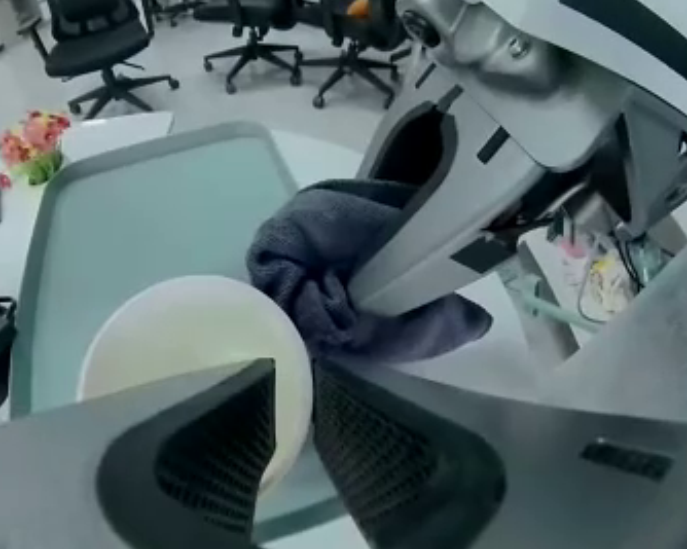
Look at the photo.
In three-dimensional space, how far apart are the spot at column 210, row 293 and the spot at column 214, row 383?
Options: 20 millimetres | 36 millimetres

36 millimetres

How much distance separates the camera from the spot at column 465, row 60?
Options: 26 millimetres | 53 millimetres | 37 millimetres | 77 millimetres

77 millimetres

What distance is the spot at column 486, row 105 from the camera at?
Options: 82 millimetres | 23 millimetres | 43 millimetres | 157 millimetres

82 millimetres

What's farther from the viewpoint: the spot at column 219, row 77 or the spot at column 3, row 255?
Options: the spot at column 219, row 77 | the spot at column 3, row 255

the spot at column 219, row 77

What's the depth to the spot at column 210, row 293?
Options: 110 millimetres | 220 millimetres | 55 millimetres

110 millimetres

